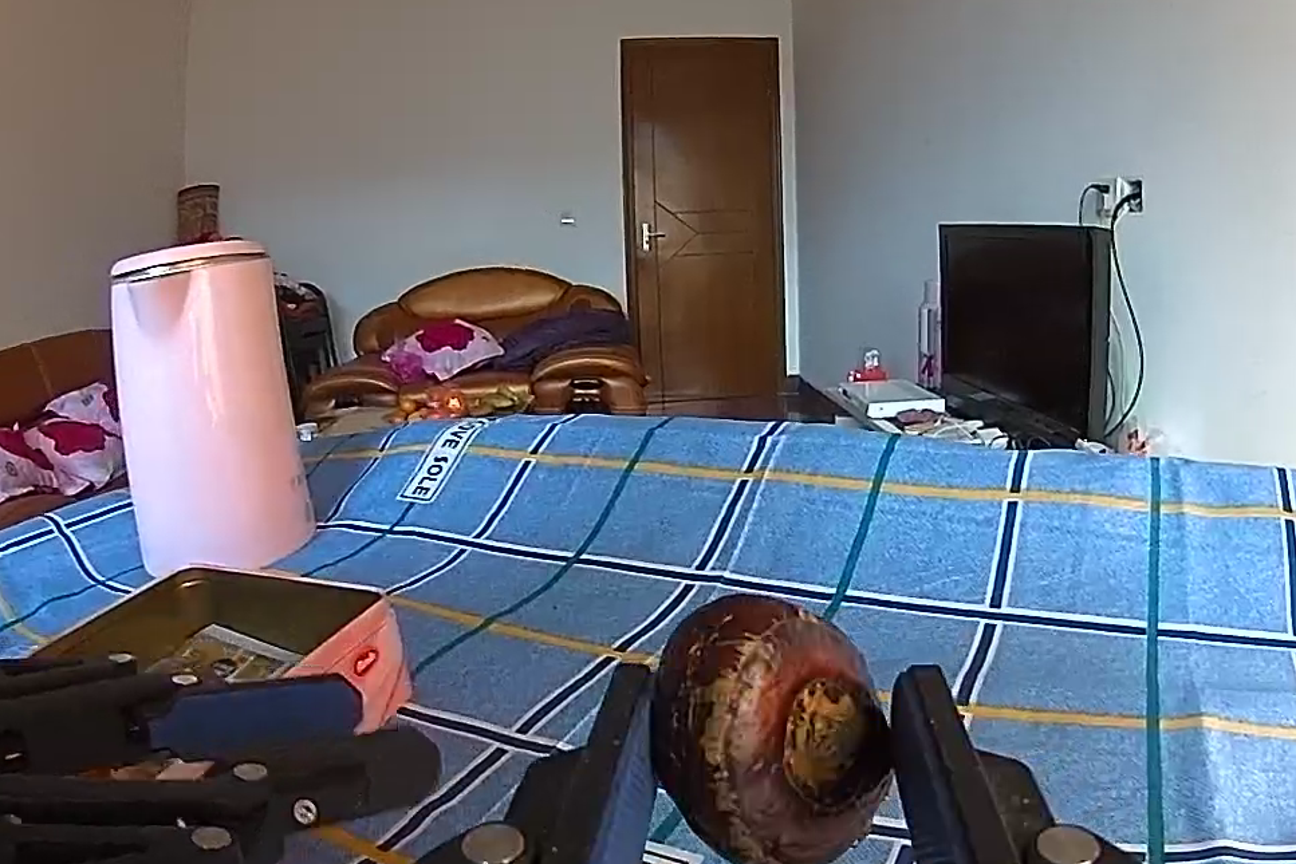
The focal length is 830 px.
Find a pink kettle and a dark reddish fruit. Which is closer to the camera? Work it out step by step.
Pink kettle: at (199, 359), depth ≈ 42.1 cm
Dark reddish fruit: at (764, 715), depth ≈ 10.5 cm
Comparison: 10.5 < 42.1
Answer: dark reddish fruit
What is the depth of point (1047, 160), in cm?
190.2
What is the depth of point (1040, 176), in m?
1.951
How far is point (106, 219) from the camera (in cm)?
285.4
